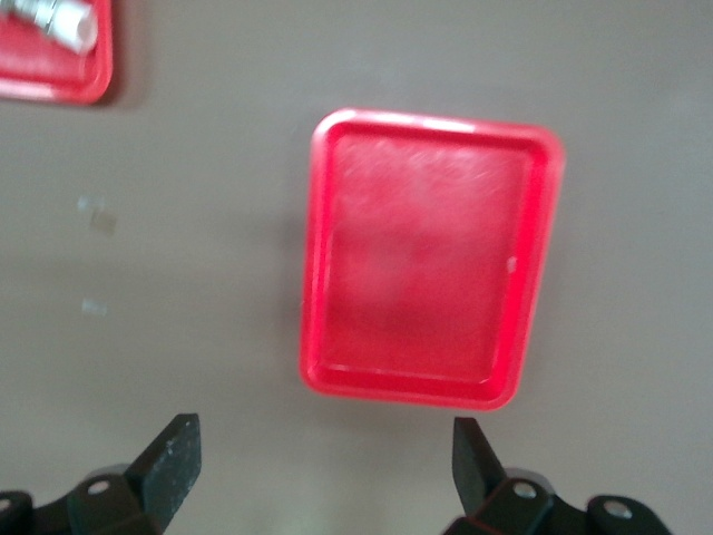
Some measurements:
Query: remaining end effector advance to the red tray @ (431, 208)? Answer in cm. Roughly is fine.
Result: It's 35 cm.
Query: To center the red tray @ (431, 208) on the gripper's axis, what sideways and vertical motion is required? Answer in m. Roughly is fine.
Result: Go 0.10 m right and 0.09 m up.
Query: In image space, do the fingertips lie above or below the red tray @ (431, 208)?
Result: The fingertips appear below the red tray @ (431, 208) in the 2D image.
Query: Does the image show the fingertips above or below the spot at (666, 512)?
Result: The fingertips appear above the spot at (666, 512) in the image.
